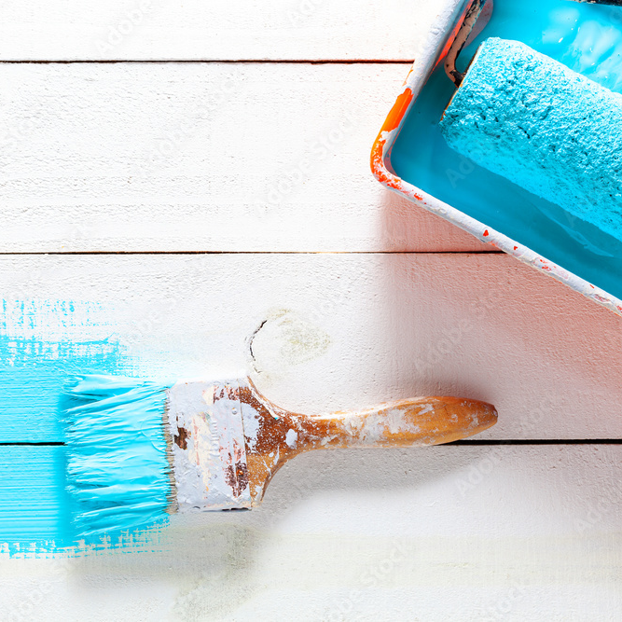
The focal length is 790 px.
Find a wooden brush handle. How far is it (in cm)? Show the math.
Pixel: (350, 429)
Endpoints: (247, 438), (495, 414)
Span in pixels = √((495 − 247)² + (438 − 414)²) = 249 px
Physical span ≈ 12.3 cm
Distance = focal length × physical span / span in pixels = 790 × 12.3 / 249 = 39.0 cm
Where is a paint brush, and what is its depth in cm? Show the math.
Pixel: (217, 446)
Endpoints: (68, 461), (493, 412)
Span in pixels = √((493 − 68)² + (461 − 412)²) = 428 px
Physical span ≈ 21.1 cm
Distance = focal length × physical span / span in pixels = 790 × 21.1 / 428 = 38.9 cm
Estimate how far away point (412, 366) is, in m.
0.409
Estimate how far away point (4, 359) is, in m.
0.406
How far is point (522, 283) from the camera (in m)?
0.408
